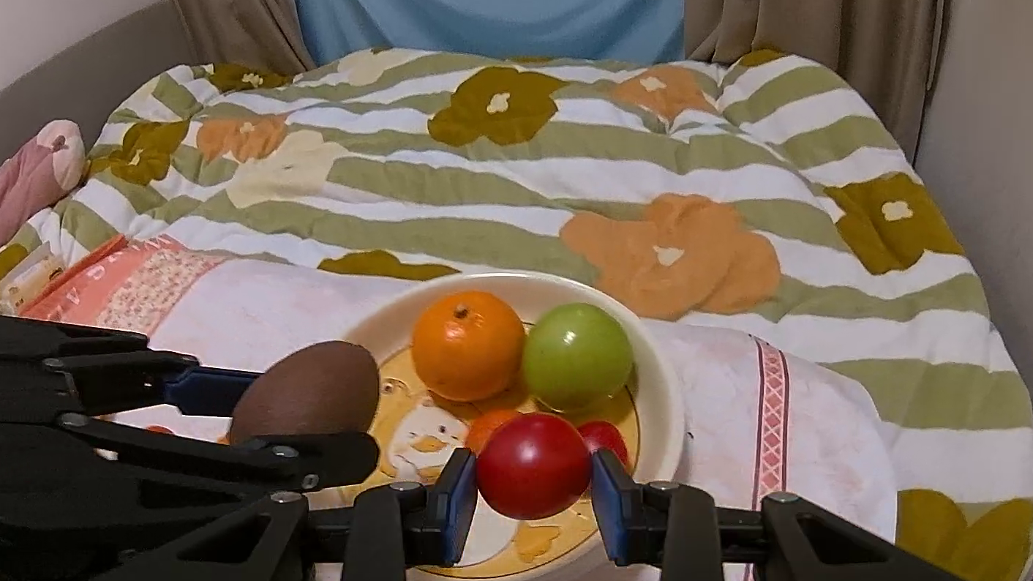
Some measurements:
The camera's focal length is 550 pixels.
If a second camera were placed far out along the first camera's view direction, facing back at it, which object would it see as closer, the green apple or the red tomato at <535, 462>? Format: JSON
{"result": "the green apple"}
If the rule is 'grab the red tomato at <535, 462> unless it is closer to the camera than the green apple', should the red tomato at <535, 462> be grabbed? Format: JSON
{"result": "no"}
